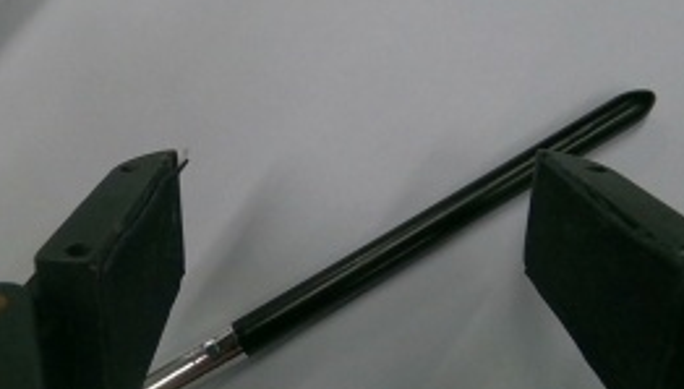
Quick one: depth of the spot at (612, 335)? Answer in a sentence.
Answer:
It's 7.8 cm away.
Measure how far the spot at (293, 110) and the spot at (343, 288) are from each other. Answer in a sentence.
Answer:
I'd say 4.4 cm.
If I'm looking through this camera, how far away is the spot at (293, 110)? Answer in a sentence.
Answer:
It's 13.4 cm away.
From the camera, how far is the spot at (513, 379)? Answer in a sentence.
Answer:
It's 11.5 cm away.
Check whether the distance from the camera to the spot at (82, 278) exceeds 3 cm.
Answer:
Yes
I want to know how far the spot at (343, 288) is from the camera. Answer in a sentence.
Answer:
Its depth is about 11.7 cm.
distance camera the spot at (56, 317)
Answer in a sentence.
Answer:
It's about 6.5 cm away.
